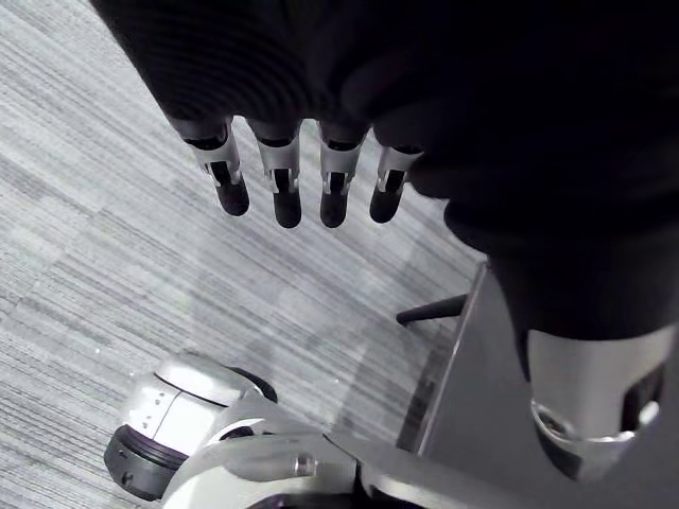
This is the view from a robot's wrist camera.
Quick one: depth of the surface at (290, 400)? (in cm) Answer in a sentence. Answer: The surface at (290, 400) lies at roughly 59.9cm from the camera.
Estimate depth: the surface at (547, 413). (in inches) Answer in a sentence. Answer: The distance from the camera to the surface at (547, 413) is 2.6in.
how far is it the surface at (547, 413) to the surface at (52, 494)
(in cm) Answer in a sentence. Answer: The segment joining the surface at (547, 413) and the surface at (52, 494) has a length of 66.0cm.
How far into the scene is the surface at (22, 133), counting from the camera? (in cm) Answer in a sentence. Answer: The estimated depth of the surface at (22, 133) from the camera is 51.1cm.
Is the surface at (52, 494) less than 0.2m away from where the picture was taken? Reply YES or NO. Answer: NO.
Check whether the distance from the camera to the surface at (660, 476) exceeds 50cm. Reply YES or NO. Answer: NO.
